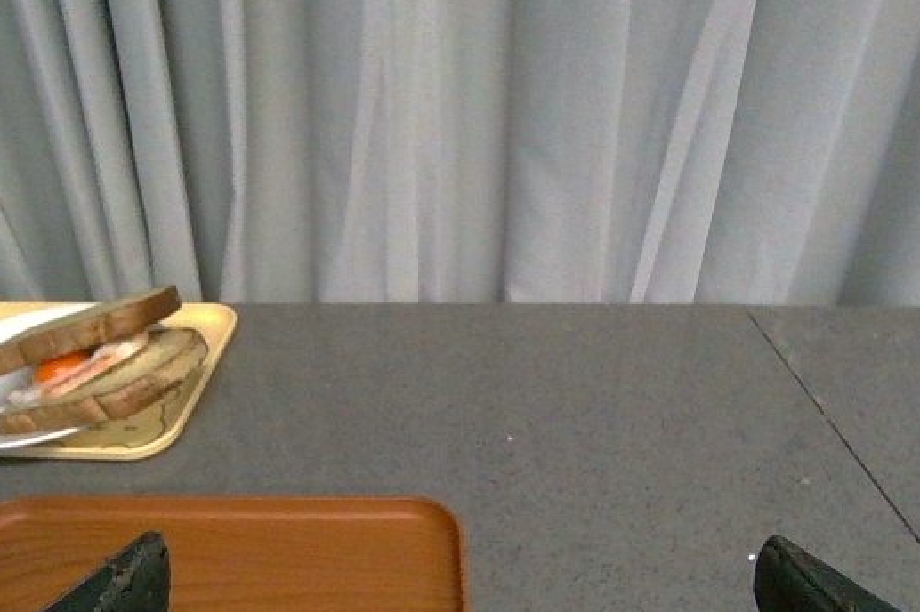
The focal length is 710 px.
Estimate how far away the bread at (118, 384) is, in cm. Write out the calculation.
Actual span ≈ 13.6 cm
Opposite edges: (29, 433), (203, 340)
Span in the image = √((203 - 29)² + (433 - 340)²) = 197 px
Distance from the camera = focal length · actual span / span in the image = 710 · 13.6 / 197 = 49.0 cm
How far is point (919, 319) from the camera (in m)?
0.669
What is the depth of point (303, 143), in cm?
62.9
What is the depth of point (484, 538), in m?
0.434
